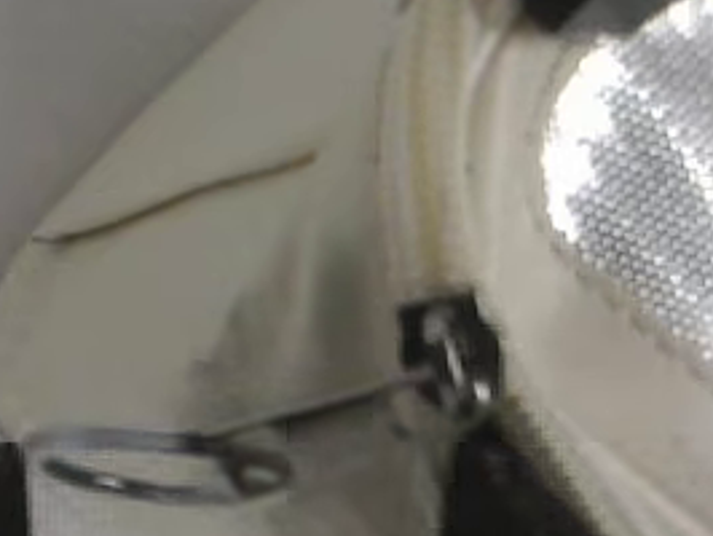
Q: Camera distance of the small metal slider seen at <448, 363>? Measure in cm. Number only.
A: 11.8
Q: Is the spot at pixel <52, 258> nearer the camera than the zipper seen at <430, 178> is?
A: No.
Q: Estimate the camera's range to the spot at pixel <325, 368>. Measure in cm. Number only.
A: 13.8
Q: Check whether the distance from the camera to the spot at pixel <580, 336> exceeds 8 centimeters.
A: Yes.
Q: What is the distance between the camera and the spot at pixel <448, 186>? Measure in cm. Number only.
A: 12.0
